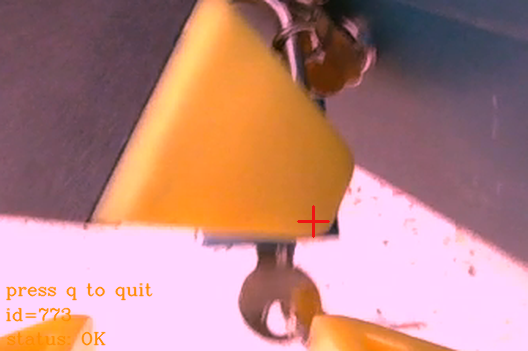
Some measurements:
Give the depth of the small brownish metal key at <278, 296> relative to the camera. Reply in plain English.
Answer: Somewhere near 4.0 inches.
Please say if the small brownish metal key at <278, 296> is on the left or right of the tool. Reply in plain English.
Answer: It's right for the small brownish metal key at <278, 296>.
